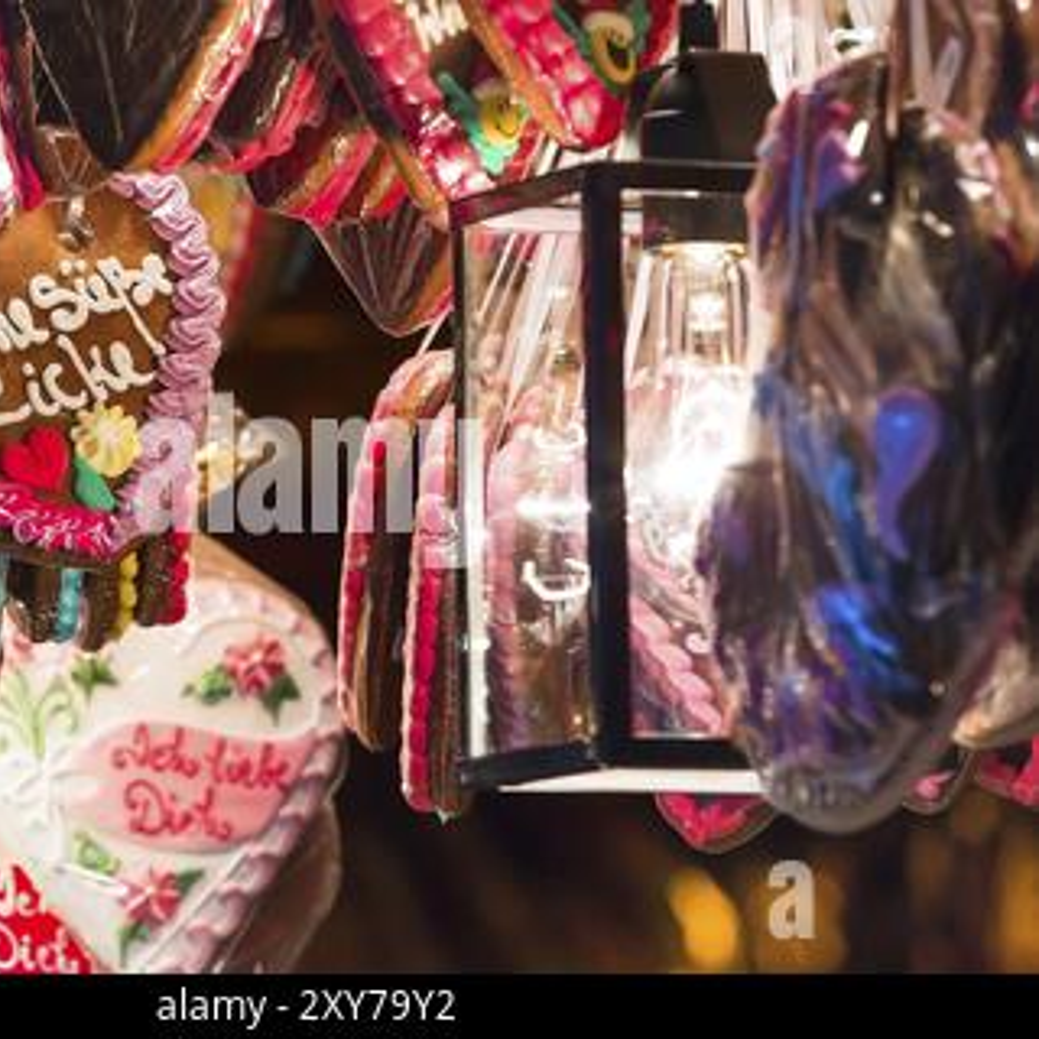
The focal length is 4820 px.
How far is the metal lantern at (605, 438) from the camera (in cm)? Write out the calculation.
Endpoints: (601, 157), (609, 791)
Real size ≈ 33.2 cm
Size in the image = √((609 − 601)² + (791 − 157)²) = 634 px
Distance = focal length × real size / size in the image = 4820 × 33.2 / 634 = 252.4 cm
